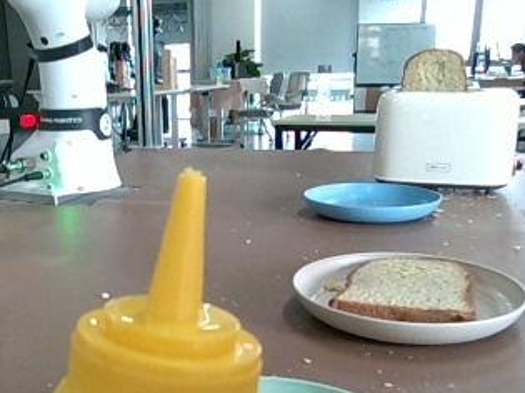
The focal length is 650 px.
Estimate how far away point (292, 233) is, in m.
0.85
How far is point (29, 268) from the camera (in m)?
0.73
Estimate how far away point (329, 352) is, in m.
0.50
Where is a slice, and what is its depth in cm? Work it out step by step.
Pixel: (395, 288)
Opposite edges: (347, 284), (473, 294)
Span in the image = √((473 − 347)² + (294 − 284)²) = 126 px
True span ≈ 10.5 cm
Depth = focal length × true span / span in the image = 650 × 10.5 / 126 = 54.2 cm
